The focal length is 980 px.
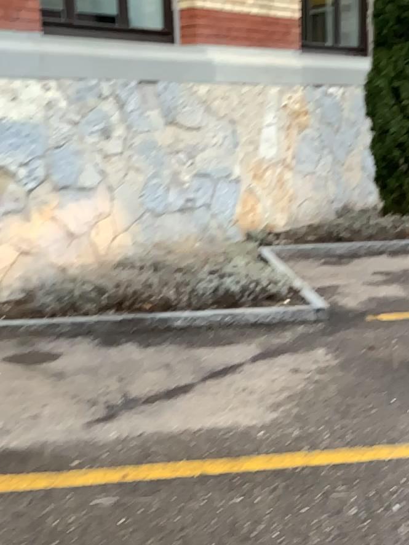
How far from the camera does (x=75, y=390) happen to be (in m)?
4.69

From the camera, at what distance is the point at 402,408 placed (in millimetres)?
4284

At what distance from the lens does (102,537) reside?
10.4 feet

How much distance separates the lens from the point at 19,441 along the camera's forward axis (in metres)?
4.07

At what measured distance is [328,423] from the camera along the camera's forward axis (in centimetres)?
416

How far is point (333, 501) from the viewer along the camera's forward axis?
3.38 m
